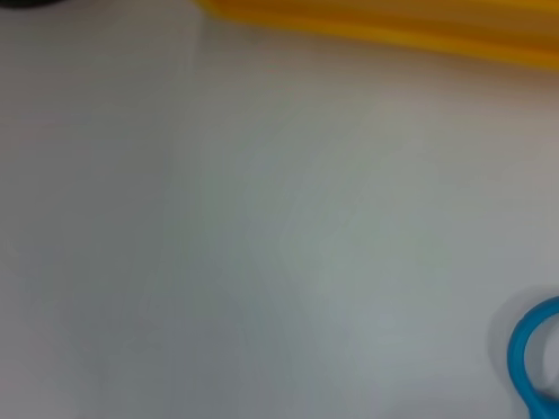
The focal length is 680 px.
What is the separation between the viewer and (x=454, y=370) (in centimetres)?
19.2

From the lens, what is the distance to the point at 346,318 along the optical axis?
0.653ft

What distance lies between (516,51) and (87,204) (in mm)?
134

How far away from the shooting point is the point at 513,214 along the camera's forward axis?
192 millimetres

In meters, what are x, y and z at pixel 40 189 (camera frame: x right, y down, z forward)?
(-0.075, -0.006, 0.219)

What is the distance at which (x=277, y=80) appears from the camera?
0.681 ft

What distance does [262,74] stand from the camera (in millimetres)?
208

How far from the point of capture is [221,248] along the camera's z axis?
0.680 ft

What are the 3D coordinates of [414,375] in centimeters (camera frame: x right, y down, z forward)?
(3.9, 4.8, 19.4)

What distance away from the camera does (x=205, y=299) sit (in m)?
0.207

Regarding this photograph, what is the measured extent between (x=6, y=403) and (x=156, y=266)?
0.064 metres

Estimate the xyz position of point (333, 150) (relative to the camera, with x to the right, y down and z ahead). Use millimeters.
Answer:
(16, -18, 203)

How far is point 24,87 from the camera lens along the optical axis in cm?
22.3

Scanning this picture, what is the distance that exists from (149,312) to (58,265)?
3.3cm

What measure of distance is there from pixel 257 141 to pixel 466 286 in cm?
7.5

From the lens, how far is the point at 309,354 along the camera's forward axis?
20.0cm

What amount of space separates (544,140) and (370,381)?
85 millimetres

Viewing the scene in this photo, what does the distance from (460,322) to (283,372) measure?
0.054 meters
